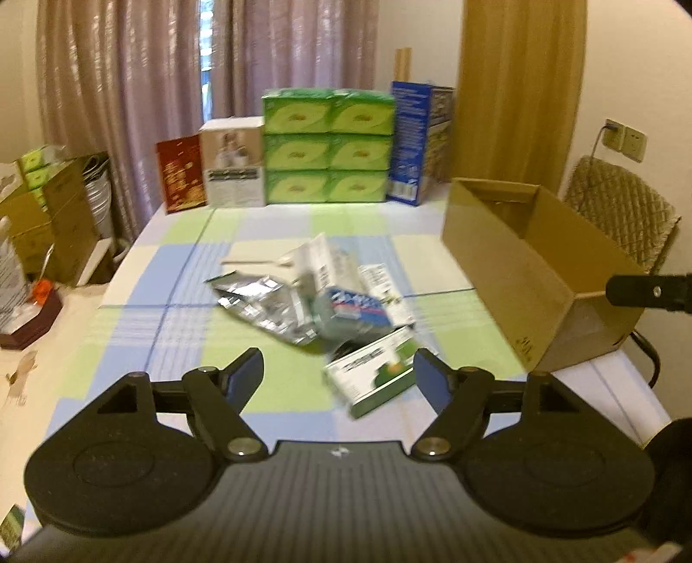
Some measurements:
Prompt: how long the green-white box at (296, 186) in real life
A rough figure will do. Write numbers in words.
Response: One hundred thirty-three millimetres

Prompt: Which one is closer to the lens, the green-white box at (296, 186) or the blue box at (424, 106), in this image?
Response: The blue box

